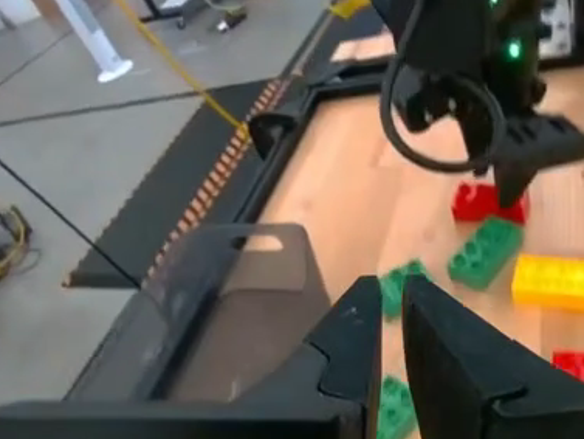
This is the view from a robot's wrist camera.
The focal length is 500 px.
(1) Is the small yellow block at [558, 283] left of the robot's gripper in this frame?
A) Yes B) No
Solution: B
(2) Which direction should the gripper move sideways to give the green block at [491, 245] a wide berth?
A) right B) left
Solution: B
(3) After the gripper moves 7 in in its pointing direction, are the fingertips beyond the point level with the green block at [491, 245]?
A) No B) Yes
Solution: A
